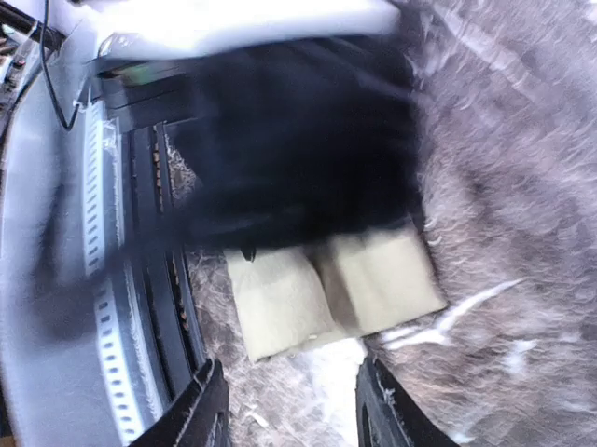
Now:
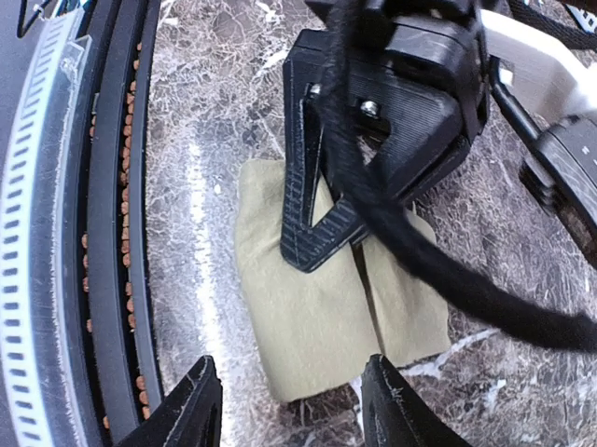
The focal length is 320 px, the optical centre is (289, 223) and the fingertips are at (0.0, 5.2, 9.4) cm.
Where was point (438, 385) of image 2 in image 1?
[447, 352]
